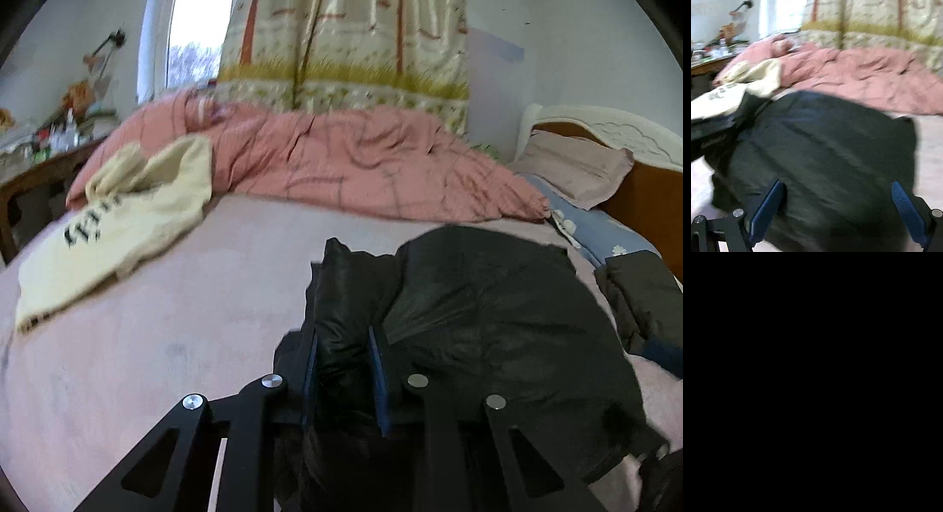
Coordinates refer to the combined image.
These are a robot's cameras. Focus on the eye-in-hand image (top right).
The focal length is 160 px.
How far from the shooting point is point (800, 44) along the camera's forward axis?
0.977m

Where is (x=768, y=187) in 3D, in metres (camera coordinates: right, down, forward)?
(-0.034, 0.041, 0.096)

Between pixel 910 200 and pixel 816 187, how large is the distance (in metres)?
0.069

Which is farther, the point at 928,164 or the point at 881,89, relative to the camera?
the point at 881,89

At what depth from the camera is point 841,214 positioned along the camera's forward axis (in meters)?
0.096

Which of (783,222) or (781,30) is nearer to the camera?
(783,222)

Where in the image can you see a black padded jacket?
(825, 170)

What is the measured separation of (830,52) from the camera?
73.5 centimetres

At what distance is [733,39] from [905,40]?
1.764 metres

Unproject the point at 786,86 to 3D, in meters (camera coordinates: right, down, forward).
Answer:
(-0.159, -0.198, 0.756)

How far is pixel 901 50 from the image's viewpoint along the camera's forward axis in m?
0.649

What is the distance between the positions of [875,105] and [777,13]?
5.676ft

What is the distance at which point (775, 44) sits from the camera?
2.338ft

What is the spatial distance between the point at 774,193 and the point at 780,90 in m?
0.706

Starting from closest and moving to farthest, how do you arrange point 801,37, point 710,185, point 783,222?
point 783,222
point 710,185
point 801,37

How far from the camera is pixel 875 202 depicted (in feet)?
0.333

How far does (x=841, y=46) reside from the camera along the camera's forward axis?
114.4cm

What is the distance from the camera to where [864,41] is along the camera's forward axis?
1.033m
